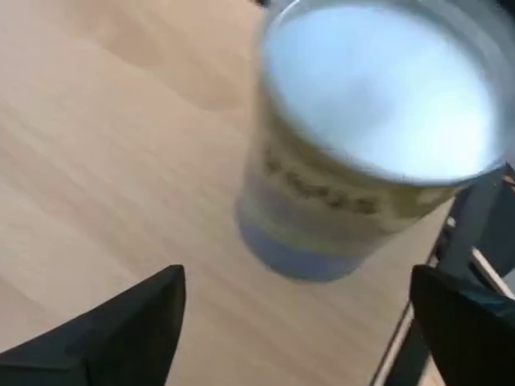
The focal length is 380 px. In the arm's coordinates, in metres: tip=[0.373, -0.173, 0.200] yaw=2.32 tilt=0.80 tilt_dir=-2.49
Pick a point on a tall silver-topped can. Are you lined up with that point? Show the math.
Tall silver-topped can: at (390, 115)
Going straight down, the gripper lands at: (275, 316)
Error right in the image ≈ 0.019 m
Error up in the image ≈ 0.036 m
Image right, in the arm's axes = (cos(yaw), sin(yaw)) = (cos(2.32), sin(2.32)) = (-0.681, 0.732)
Image up, in the arm's axes = (-sin(yaw), cos(yaw)) = (-0.732, -0.681)
Move = error right × image right + error up × image up = 0.019 × (-0.681, 0.732) + 0.036 × (-0.732, -0.681) = (-0.039, -0.011) m
New position = tip + move = (0.373, -0.173) + (-0.039, -0.011) = (0.334, -0.184) m
Length of the move = √((-0.039)² + (-0.011)²) = 0.041 m
Lined up (within 0.02 m)? 0.041 ≥ 0.02, so no
